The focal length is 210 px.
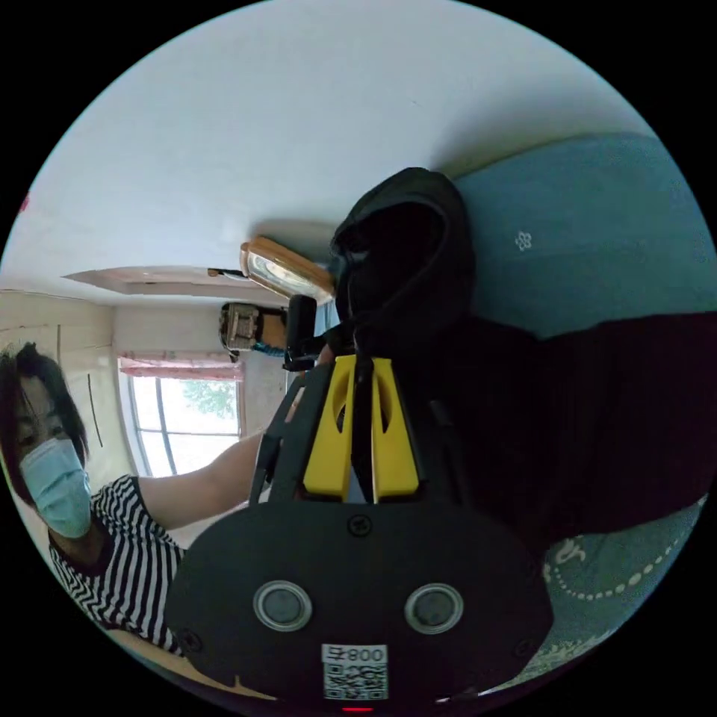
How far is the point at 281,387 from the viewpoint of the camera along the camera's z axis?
107.35 inches

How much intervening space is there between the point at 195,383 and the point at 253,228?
9.249 feet

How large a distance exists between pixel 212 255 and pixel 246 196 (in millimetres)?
475

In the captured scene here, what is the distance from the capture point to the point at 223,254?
0.634m

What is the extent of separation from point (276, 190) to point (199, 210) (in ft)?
0.720

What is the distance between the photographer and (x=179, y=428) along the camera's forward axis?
234.6 cm

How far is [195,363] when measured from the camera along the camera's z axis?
221.5 cm

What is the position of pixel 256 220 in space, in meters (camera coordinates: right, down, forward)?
(-0.267, -0.365, 0.421)

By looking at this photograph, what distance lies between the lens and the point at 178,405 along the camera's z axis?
2308 mm

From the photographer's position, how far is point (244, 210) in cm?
36.4

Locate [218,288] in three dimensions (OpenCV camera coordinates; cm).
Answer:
(-124.5, -65.9, 151.1)

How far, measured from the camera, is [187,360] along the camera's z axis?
2168mm

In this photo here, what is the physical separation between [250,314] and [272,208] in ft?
5.737

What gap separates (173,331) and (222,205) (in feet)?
8.946

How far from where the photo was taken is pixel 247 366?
250.8cm

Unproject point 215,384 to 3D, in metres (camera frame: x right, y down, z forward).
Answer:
(-2.000, 0.265, 2.465)

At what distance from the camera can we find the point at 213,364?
230.8 centimetres
